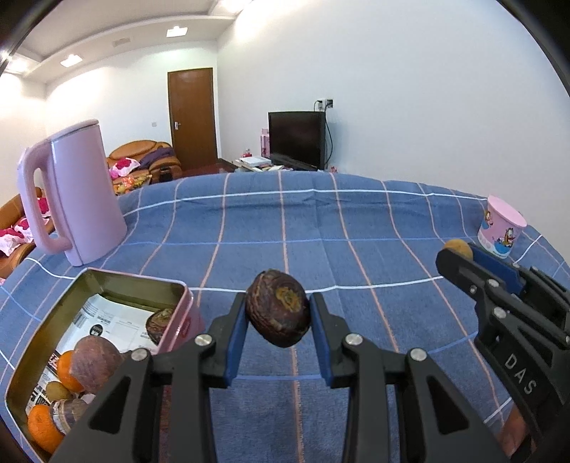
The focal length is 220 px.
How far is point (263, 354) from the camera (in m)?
0.156
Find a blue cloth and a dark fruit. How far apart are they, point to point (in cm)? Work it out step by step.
Blue cloth: at (353, 240), depth ≈ 29.2 cm
Dark fruit: at (278, 309), depth ≈ 10.0 cm
Difference across the image ≈ 11.0 cm
Depth difference = 29.2 - 10.0 = 19.2 cm
Distance = √(difference across the image² + depth difference²) = √(11.0² + 19.2²) = 22.1 cm
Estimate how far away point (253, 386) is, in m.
0.133
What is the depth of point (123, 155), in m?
2.641
